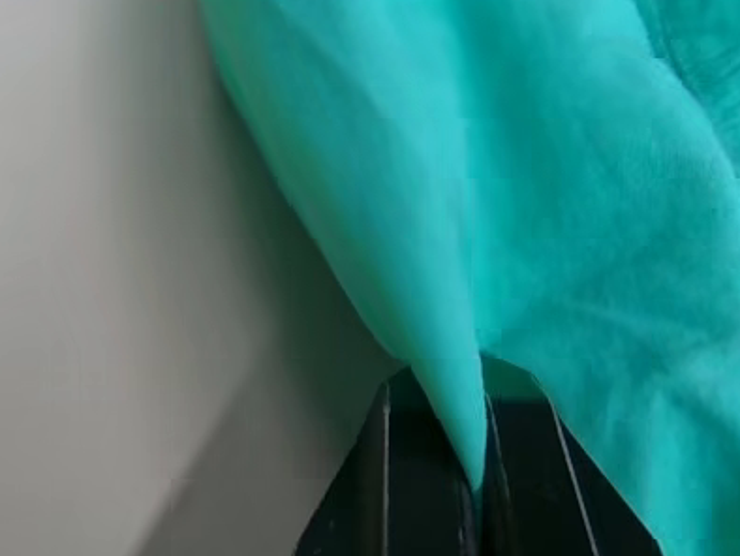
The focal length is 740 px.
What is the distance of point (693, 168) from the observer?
10.1cm

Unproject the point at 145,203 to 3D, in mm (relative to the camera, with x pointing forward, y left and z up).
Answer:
(96, 29, 9)

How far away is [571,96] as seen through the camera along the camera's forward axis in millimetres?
102

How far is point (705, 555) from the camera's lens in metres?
0.089

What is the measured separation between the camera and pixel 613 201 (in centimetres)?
9.8

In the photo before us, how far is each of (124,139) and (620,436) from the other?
74mm

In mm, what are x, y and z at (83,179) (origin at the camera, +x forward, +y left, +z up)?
(96, 36, 12)

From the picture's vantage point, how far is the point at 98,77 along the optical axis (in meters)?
0.100

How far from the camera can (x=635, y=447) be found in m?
0.089

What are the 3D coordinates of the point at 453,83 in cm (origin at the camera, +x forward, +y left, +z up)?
(10.3, -1.2, 2.7)

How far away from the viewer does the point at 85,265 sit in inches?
3.63

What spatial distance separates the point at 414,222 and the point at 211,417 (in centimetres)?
3.5

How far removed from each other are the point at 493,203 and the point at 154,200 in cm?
4.4

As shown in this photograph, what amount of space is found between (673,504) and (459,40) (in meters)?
0.069

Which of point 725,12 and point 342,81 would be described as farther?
point 725,12

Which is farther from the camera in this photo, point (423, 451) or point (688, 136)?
point (688, 136)

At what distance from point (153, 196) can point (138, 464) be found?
3.4 cm

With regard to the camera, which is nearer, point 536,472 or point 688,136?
point 536,472

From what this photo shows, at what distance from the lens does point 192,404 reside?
0.089 metres

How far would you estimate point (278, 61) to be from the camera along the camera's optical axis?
86mm

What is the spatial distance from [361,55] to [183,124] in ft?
0.097
